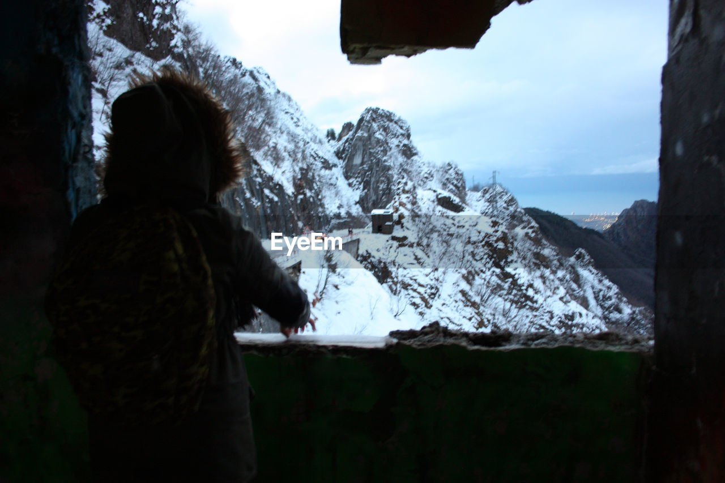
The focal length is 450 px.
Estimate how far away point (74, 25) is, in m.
1.525
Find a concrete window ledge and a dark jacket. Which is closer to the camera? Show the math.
Concrete window ledge: pixel (452, 336), depth ≈ 159.0 cm
Dark jacket: pixel (228, 278), depth ≈ 112.2 cm
Depths: 112.2 < 159.0
Closer: dark jacket
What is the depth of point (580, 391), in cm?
144.4
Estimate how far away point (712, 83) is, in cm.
114.7
